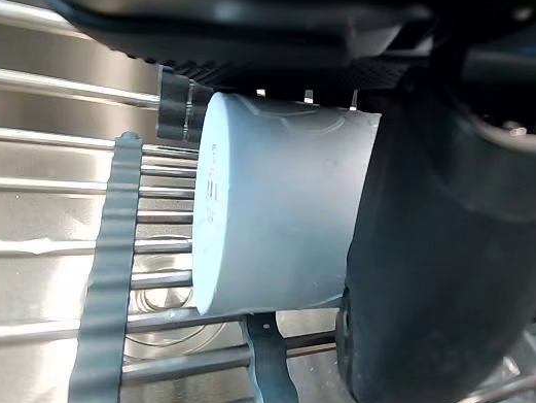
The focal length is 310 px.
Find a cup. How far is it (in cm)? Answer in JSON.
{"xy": [278, 205], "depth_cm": 7.8}
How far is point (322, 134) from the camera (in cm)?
8.5
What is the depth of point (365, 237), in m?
0.065
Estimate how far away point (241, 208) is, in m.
0.076
